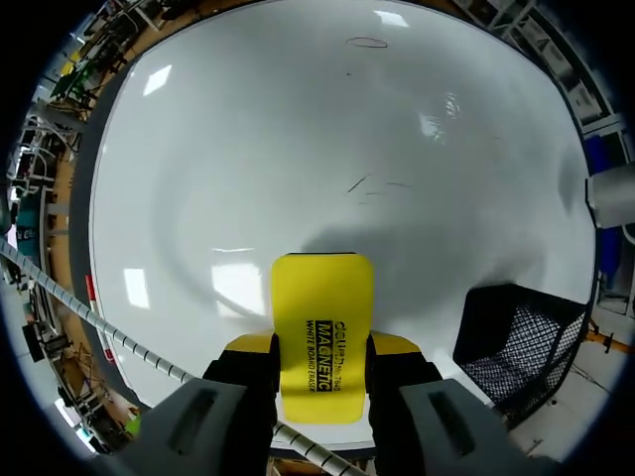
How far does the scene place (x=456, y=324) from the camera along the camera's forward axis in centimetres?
14.0

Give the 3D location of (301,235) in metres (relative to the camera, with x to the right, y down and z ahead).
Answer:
(-0.015, -0.005, 0.141)

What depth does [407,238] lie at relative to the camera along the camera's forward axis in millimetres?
139

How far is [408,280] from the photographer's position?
0.140 m

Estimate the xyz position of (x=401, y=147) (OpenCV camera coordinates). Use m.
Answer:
(0.059, -0.072, 0.138)

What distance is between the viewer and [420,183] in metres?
0.138

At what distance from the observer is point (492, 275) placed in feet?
0.452

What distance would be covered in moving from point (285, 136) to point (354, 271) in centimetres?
11.2

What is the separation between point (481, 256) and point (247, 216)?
189 millimetres

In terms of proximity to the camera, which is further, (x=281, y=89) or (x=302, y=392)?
(x=281, y=89)

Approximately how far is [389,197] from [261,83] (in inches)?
5.80

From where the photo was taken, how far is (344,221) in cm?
14.0

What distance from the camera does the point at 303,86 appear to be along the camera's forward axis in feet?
0.453

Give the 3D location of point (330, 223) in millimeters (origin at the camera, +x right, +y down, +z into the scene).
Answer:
(5, -13, 141)

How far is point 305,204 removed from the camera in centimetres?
14.1

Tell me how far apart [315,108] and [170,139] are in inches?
5.49

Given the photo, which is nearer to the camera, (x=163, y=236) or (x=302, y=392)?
(x=302, y=392)

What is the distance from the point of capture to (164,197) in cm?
14.3

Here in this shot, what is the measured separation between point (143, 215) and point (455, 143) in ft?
0.951

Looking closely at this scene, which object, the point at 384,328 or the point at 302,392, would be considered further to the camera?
the point at 384,328

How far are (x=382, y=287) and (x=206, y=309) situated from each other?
0.138 metres
